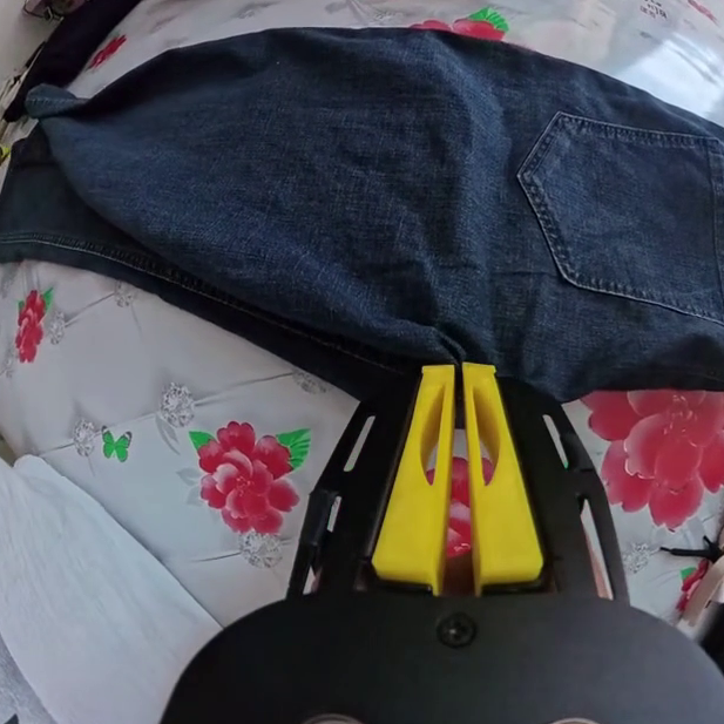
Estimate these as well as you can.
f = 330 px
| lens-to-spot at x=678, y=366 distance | 14.0 centimetres. |
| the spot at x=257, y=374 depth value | 21.9 centimetres. |
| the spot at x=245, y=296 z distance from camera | 20.1 centimetres. |
